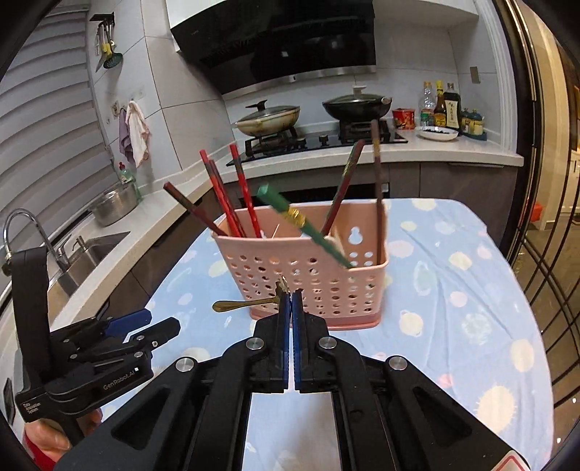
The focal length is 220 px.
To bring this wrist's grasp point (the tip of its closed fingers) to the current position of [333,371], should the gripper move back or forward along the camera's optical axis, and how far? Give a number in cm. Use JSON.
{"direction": "back", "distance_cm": 6.0}

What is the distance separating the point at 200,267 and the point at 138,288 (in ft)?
0.801

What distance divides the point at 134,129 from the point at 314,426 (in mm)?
1117

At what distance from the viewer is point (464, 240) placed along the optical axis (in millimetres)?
339

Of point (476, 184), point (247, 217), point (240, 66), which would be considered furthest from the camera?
point (240, 66)

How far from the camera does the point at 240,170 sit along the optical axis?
0.831 feet

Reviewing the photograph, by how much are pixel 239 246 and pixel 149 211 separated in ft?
2.221

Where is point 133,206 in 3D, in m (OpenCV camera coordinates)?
(-0.697, -0.163, 0.805)

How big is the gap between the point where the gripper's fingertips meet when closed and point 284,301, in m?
0.021

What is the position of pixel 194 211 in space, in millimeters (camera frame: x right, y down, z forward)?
(-95, -32, 205)

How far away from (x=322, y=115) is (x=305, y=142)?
0.443m

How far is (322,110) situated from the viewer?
3.637 feet

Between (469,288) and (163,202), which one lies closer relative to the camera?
(469,288)

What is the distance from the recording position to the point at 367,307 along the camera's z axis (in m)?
0.246

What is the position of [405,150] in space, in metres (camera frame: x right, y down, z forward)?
(0.382, -0.313, 0.642)

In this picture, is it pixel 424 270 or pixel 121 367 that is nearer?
pixel 121 367

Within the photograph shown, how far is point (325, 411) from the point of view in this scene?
7.37 inches

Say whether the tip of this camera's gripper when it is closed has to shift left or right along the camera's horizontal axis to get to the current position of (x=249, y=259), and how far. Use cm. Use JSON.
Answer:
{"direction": "left", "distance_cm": 4.5}

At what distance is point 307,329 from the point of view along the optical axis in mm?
92

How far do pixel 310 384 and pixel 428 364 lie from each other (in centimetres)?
21.9

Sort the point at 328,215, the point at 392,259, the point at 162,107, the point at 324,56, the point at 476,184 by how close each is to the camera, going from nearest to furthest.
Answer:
the point at 328,215
the point at 392,259
the point at 476,184
the point at 162,107
the point at 324,56

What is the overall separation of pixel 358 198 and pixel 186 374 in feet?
2.684

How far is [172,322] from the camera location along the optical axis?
0.577 ft

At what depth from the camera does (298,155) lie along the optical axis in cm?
78.8

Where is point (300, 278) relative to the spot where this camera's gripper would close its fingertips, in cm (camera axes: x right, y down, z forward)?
(0.8, 0.0, 10.1)

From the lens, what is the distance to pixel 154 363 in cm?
26.1
